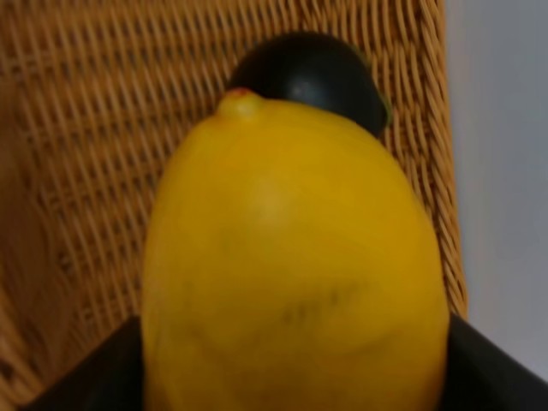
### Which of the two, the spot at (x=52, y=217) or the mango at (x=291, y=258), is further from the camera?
The spot at (x=52, y=217) is further.

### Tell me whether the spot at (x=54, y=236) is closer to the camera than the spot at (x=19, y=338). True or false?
False.

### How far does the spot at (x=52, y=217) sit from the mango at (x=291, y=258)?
~13.2 cm

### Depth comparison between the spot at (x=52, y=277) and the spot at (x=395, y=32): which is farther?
The spot at (x=395, y=32) is more distant.

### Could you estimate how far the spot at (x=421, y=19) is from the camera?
It's roughly 21.1 cm from the lens.

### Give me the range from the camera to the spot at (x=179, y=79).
20.7 cm, roughly.

